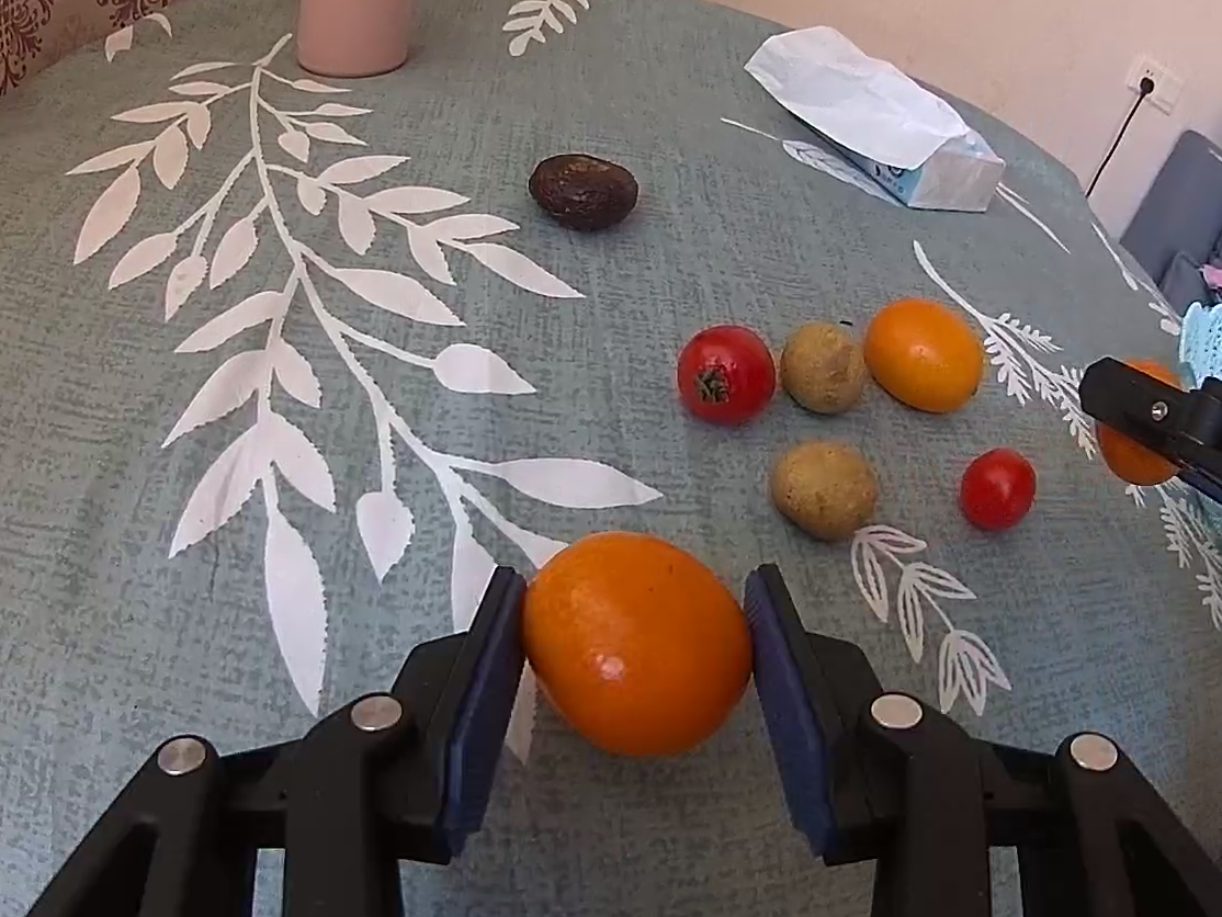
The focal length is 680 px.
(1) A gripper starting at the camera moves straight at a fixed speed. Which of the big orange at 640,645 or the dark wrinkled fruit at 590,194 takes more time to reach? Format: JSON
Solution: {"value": "the dark wrinkled fruit"}
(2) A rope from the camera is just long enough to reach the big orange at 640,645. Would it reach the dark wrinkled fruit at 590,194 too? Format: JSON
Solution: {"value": "no"}
